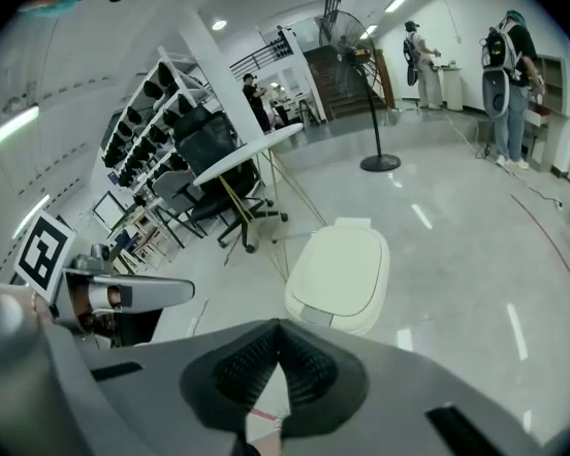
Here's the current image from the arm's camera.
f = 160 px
> how far away is the surface at 226,246 from the camera in this shot
In metres, please. Just the number.
1.38
> what is distance of the surface at 207,295 to the camera
In metres, please. Just the number.
1.00
> Compare the depth of the surface at 161,270 and the surface at 345,277; which is closer to the camera?
surface at 345,277
> which of the surface at 357,137 and the surface at 319,98 does the camera see from farther away
surface at 319,98
> I need the actual distance from the surface at 161,270 to the surface at 207,295, not the on-screen one. In metres, please. Just the number.
1.15
> Find the depth of the surface at 369,171. In metres, please. Just the number.
1.40
